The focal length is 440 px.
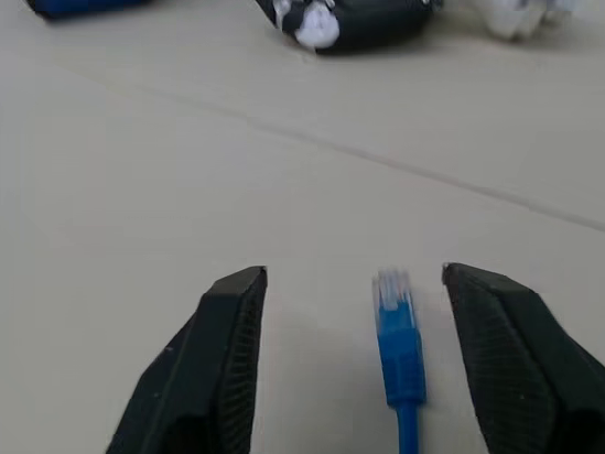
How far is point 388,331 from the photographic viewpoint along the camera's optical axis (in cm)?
11.8

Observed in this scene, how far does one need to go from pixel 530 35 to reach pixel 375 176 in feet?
0.527

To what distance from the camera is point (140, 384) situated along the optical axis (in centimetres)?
6.5

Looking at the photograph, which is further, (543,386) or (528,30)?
(528,30)

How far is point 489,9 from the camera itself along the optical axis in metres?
0.240

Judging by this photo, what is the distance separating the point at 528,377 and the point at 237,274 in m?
0.058

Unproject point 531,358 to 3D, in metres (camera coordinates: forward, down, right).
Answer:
(0.062, 0.019, 0.033)

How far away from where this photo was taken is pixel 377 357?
12.3 centimetres

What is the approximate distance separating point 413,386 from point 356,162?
112 millimetres

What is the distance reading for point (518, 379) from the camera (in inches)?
2.54

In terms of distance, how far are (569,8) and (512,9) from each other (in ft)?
0.092

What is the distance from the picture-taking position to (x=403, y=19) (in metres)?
0.244

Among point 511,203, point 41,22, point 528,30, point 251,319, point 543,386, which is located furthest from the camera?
point 41,22

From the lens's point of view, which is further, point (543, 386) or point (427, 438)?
point (427, 438)

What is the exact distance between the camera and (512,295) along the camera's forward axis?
7.4 cm

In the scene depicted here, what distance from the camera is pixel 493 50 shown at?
0.845 feet

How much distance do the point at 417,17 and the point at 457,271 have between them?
197mm

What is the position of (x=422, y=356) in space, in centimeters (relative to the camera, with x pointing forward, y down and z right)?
(11.9, 3.6, 3.3)

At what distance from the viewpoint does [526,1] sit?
0.742ft

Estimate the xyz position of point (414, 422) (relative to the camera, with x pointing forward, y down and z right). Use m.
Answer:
(0.107, 0.049, 0.028)

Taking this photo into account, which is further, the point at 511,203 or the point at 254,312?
the point at 511,203

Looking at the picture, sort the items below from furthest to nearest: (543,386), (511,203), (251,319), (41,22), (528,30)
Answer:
(41,22) → (528,30) → (511,203) → (251,319) → (543,386)
